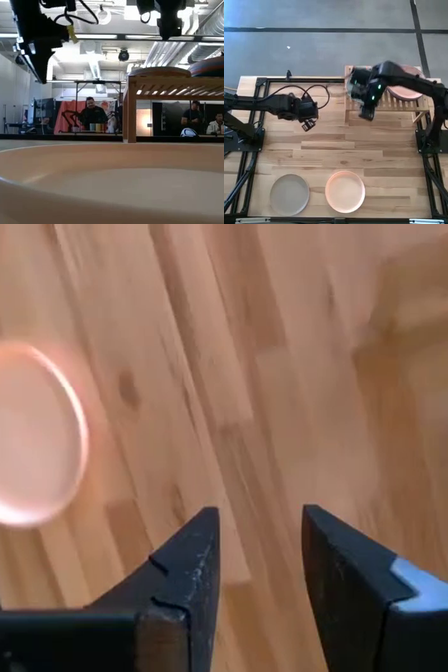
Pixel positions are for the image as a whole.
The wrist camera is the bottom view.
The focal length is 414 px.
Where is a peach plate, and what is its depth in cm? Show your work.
Pixel: (11, 433)
Opposite edges: (11, 340), (11, 526)
Size in the image = 526 - 340 = 186 px
Physical size ≈ 19.3 cm
Distance from the camera = focal length · physical size / size in the image = 414 · 19.3 / 186 = 43.0 cm
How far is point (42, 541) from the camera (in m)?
0.449
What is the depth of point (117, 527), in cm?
41.7
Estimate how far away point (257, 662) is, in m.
0.400
